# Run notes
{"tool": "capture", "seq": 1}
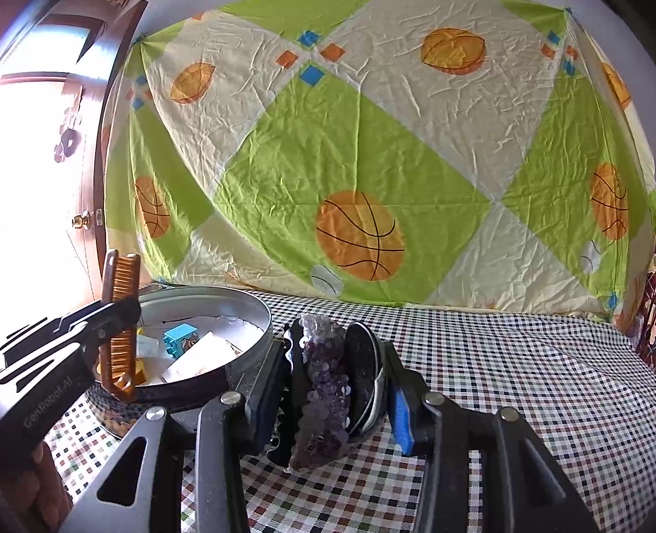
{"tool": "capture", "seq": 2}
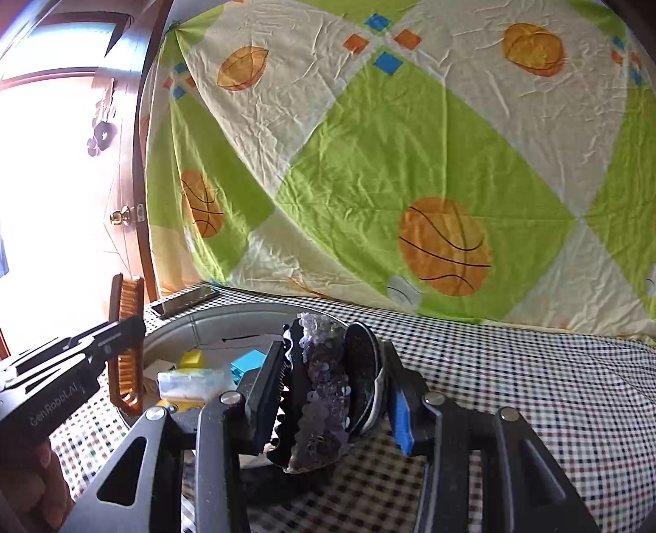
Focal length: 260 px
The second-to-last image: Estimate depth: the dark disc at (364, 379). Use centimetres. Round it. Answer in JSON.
{"answer_cm": 9}
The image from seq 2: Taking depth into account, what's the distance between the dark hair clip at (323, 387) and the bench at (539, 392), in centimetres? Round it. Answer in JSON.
{"answer_cm": 31}
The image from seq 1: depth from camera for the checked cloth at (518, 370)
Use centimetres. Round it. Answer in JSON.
{"answer_cm": 26}
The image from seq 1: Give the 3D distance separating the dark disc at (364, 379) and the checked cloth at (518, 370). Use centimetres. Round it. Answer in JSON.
{"answer_cm": 30}
